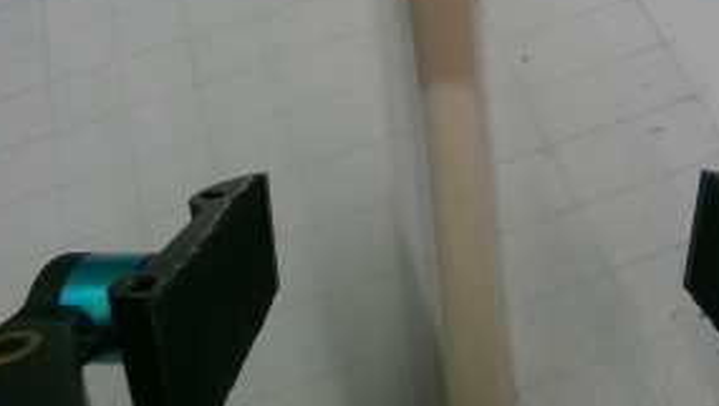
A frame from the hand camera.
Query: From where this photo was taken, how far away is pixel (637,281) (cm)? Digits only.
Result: 13.2
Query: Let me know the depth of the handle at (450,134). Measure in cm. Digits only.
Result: 15.5
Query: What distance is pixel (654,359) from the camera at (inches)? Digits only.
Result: 4.9
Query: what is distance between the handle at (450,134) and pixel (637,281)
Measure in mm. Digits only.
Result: 63
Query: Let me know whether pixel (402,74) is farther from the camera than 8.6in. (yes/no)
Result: No.
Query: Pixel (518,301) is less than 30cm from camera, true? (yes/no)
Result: Yes.
